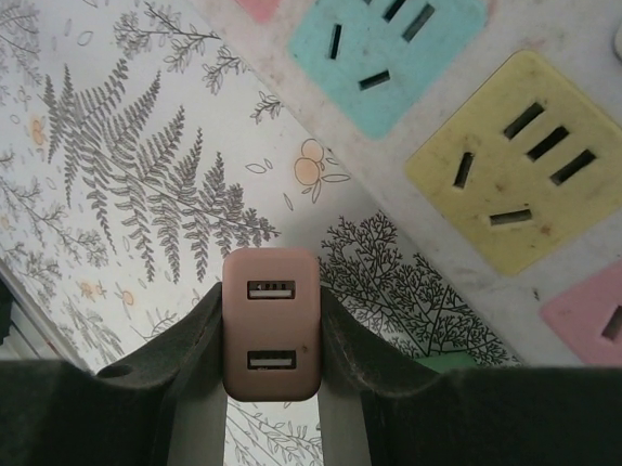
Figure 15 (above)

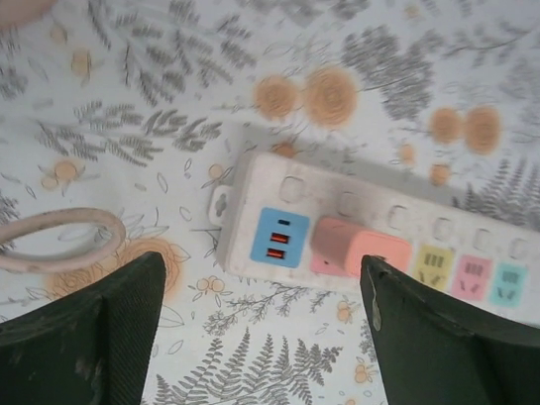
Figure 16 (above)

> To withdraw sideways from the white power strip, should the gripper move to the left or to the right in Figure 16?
Left.
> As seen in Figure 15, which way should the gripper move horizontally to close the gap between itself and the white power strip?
Right.
